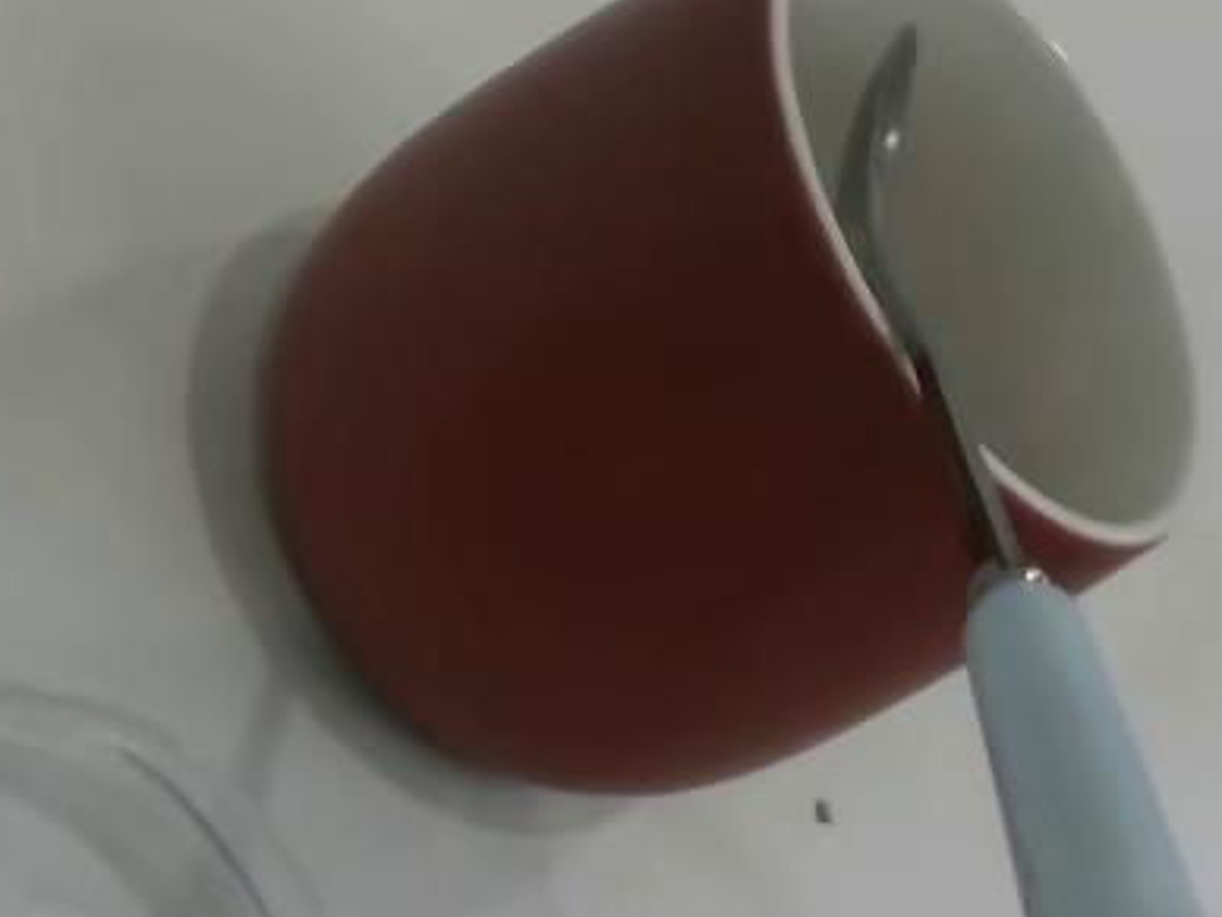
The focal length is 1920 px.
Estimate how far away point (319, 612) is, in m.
0.244
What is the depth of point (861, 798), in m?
0.309
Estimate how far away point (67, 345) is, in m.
0.234
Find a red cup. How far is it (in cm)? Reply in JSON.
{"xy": [612, 477], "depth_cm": 20.1}
